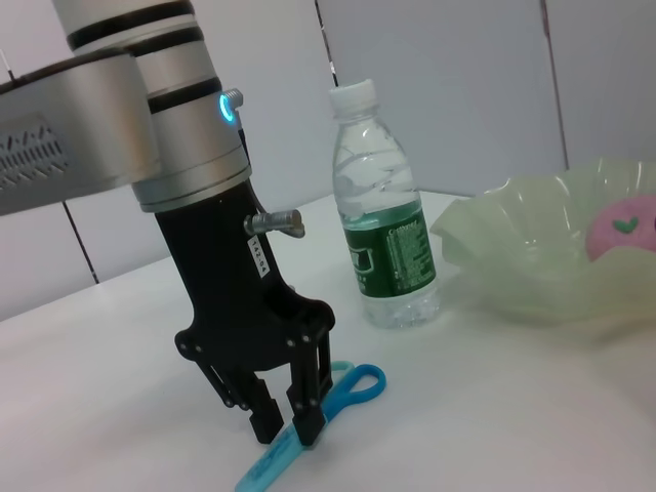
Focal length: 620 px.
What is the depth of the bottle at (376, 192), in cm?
43.7
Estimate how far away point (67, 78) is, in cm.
20.9
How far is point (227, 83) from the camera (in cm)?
82.7
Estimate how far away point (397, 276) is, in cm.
43.6
